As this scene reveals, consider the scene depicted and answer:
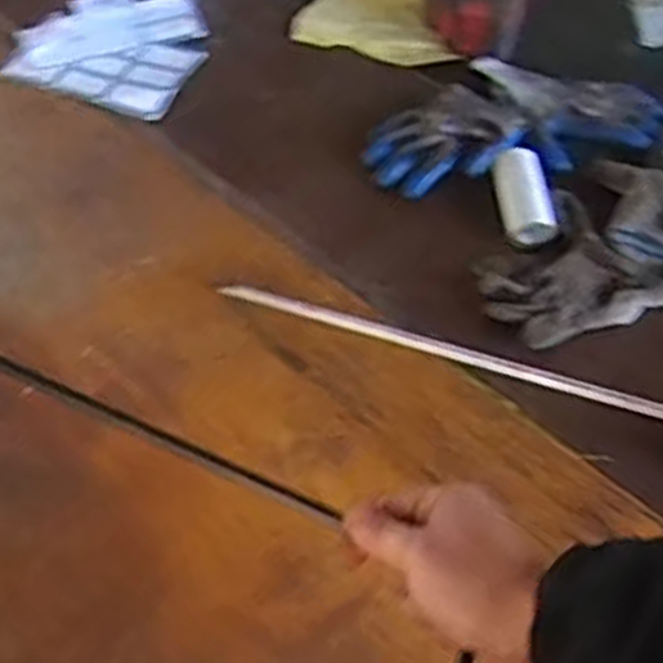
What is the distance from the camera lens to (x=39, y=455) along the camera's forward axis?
885 mm

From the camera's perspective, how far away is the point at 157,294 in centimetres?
96.1

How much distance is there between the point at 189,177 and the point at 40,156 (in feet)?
0.524

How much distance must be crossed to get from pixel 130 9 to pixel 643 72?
0.605 m

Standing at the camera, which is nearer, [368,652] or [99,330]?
[368,652]

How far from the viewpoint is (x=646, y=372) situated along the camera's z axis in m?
0.890

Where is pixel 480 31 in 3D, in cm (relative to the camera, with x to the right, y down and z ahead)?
(16.7, -33.6, 112.8)

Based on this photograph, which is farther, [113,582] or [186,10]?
[186,10]

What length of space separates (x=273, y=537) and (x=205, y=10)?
2.206 ft

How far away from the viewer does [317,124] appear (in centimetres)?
108.9

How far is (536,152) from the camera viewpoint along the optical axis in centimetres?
102.0

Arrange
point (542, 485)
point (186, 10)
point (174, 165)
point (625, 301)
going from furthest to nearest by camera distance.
point (186, 10) > point (174, 165) > point (625, 301) > point (542, 485)

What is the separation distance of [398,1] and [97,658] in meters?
0.774

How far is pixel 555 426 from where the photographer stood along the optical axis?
0.883 m

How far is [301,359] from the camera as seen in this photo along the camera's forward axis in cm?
92.7

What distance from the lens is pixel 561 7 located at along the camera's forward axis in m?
1.129

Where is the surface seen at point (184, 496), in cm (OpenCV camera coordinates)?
(-12.2, 13.7, 85.6)

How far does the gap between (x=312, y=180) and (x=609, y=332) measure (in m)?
0.332

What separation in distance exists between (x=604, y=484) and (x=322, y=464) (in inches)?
9.28

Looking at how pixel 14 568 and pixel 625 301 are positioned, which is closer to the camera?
pixel 14 568

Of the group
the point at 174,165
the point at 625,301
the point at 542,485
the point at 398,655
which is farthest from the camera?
the point at 174,165

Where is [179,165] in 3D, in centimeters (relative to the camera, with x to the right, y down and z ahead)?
(-15.8, -17.3, 105.4)

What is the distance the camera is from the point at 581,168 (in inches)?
40.30
